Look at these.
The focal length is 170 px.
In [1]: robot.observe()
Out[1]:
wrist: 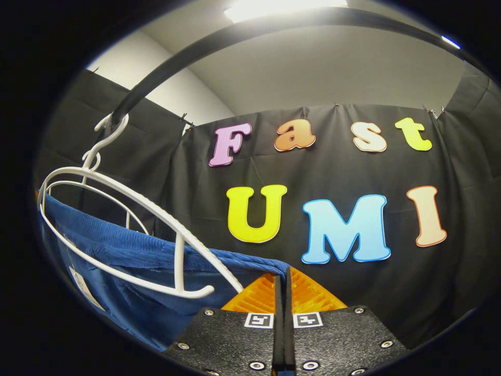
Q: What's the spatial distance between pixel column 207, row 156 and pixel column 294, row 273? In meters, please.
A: 1.044
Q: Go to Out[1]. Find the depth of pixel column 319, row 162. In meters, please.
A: 0.724
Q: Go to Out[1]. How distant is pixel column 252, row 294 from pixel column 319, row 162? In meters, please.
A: 0.741
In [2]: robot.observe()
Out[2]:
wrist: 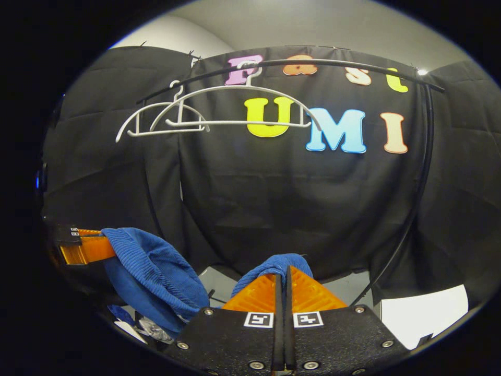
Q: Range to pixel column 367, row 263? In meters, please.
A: 0.914
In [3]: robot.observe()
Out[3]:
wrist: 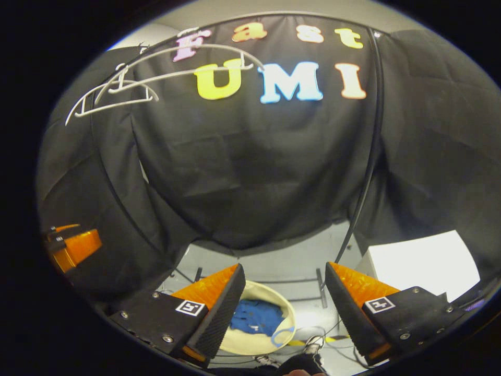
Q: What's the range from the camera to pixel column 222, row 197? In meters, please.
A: 1.000
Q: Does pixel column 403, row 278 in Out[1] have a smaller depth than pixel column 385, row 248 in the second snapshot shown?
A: Yes
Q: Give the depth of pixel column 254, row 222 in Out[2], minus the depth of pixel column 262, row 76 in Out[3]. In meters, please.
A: 0.271
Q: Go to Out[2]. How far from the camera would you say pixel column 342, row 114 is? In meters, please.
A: 0.785
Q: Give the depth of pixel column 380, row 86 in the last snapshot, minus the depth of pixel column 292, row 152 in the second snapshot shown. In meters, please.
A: -0.711
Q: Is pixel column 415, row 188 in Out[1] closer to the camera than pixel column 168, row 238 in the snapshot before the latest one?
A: Yes
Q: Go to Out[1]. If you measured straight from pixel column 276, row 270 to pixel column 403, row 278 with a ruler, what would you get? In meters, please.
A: 0.623
